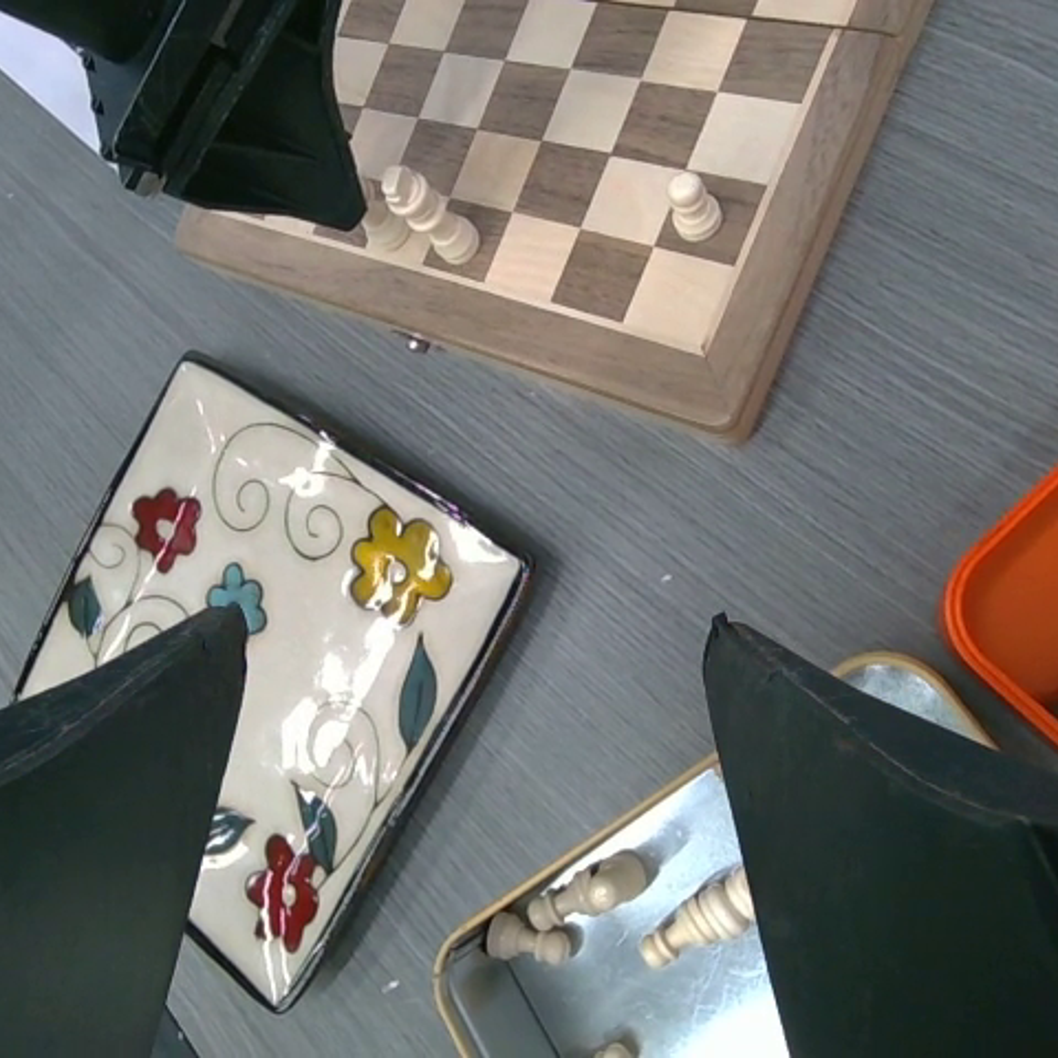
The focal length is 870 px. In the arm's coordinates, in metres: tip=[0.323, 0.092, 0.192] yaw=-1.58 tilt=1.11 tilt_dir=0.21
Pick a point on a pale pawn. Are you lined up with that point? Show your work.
Pale pawn: pixel (609, 882)
Spot straight below the gripper: (680, 665)
Error right in the image ≈ -0.020 m
Error up in the image ≈ -0.071 m
Image right, in the arm's axes = (cos(yaw), sin(yaw)) = (cos(-1.58), sin(-1.58)) = (-0.009, -1.000)
Image up, in the arm's axes = (-sin(yaw), cos(yaw)) = (1.000, -0.009)
Move = error right × image right + error up × image up = -0.020 × (-0.009, -1.000) + (-0.071) × (1.000, -0.009) = (-0.071, 0.021) m
New position = tip + move = (0.323, 0.092) + (-0.071, 0.021) = (0.252, 0.113) m
Distance to move = √((-0.071)² + 0.021²) = 0.074 m
Lined up (within 0.02 m)? 0.074 ≥ 0.02, so no
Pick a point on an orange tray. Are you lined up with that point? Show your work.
Orange tray: pixel (1026, 616)
Spot straight below the gripper: (680, 665)
Error right in the image ≈ 0.109 m
Error up in the image ≈ 0.014 m
Image right, in the arm's axes = (cos(yaw), sin(yaw)) = (cos(-1.58), sin(-1.58)) = (-0.009, -1.000)
Image up, in the arm's axes = (-sin(yaw), cos(yaw)) = (1.000, -0.009)
Move = error right × image right + error up × image up = 0.109 × (-0.009, -1.000) + 0.014 × (1.000, -0.009) = (0.013, -0.109) m
New position = tip + move = (0.323, 0.092) + (0.013, -0.109) = (0.336, -0.017) m
Distance to move = √(0.013² + (-0.109)²) = 0.110 m
Lined up (within 0.02 m)? 0.110 ≥ 0.02, so no
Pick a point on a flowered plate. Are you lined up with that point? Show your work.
Flowered plate: pixel (375, 596)
Spot straight below the gripper: (680, 665)
Error right in the image ≈ -0.121 m
Error up in the image ≈ 0.028 m
Image right, in the arm's axes = (cos(yaw), sin(yaw)) = (cos(-1.58), sin(-1.58)) = (-0.009, -1.000)
Image up, in the arm's axes = (-sin(yaw), cos(yaw)) = (1.000, -0.009)
Move = error right × image right + error up × image up = -0.121 × (-0.009, -1.000) + 0.028 × (1.000, -0.009) = (0.029, 0.121) m
New position = tip + move = (0.323, 0.092) + (0.029, 0.121) = (0.352, 0.213) m
Distance to move = √(0.029² + 0.121²) = 0.124 m
Lined up (within 0.02 m)? 0.124 ≥ 0.02, so no
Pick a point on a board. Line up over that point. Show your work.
Board: pixel (552, 115)
Spot straight below the gripper: (680, 665)
Error right in the image ≈ -0.036 m
Error up in the image ≈ 0.210 m
Image right, in the arm's axes = (cos(yaw), sin(yaw)) = (cos(-1.58), sin(-1.58)) = (-0.009, -1.000)
Image up, in the arm's axes = (-sin(yaw), cos(yaw)) = (1.000, -0.009)
Move = error right × image right + error up × image up = -0.036 × (-0.009, -1.000) + 0.210 × (1.000, -0.009) = (0.210, 0.034) m
New position = tip + move = (0.323, 0.092) + (0.210, 0.034) = (0.533, 0.126) m
Distance to move = √(0.210² + 0.034²) = 0.213 m
Lined up before the move (within 0.02 m)? 0.213 ≥ 0.02, so no
